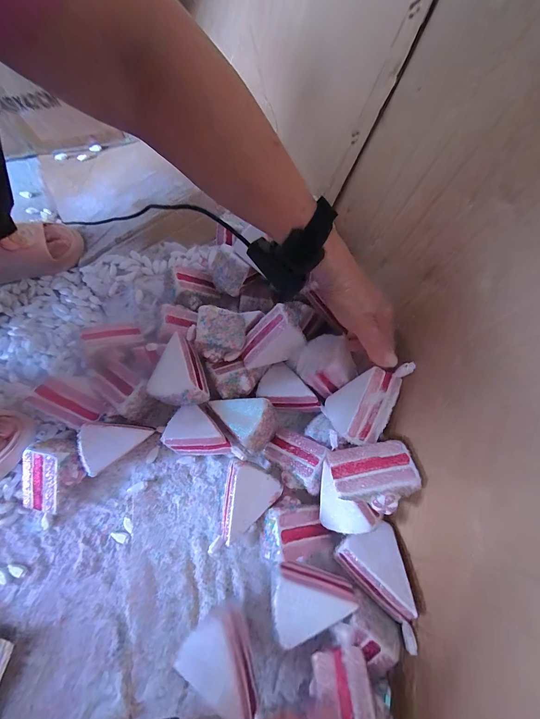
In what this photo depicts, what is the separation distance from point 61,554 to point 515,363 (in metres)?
0.561

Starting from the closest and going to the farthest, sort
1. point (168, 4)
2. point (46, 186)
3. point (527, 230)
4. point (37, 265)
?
1. point (168, 4)
2. point (527, 230)
3. point (37, 265)
4. point (46, 186)

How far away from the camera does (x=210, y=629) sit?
305 mm

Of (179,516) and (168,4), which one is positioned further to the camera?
(179,516)

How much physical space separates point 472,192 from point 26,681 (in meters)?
0.711

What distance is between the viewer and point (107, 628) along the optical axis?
0.355 metres

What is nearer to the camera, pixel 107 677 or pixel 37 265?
pixel 107 677

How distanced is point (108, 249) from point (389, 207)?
491mm

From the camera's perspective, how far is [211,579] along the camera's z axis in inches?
14.42

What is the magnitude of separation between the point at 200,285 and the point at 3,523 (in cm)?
44.6

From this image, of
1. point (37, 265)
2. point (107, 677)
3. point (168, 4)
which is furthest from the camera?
point (37, 265)

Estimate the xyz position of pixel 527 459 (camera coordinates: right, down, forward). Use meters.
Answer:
(0.186, 0.072, 0.211)

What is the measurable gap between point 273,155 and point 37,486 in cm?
47.7

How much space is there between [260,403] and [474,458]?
0.239 metres

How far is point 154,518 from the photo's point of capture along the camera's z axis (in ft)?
1.293

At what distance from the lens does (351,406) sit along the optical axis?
1.112 ft

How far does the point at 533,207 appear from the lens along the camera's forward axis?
8.59 inches

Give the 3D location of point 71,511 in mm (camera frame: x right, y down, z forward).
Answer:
(-278, 213, 409)

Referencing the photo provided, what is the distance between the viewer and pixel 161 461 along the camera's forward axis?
1.398 ft

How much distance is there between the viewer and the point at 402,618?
316mm

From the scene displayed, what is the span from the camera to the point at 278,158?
241mm

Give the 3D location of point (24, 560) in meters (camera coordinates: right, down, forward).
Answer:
(-0.328, 0.270, 0.392)
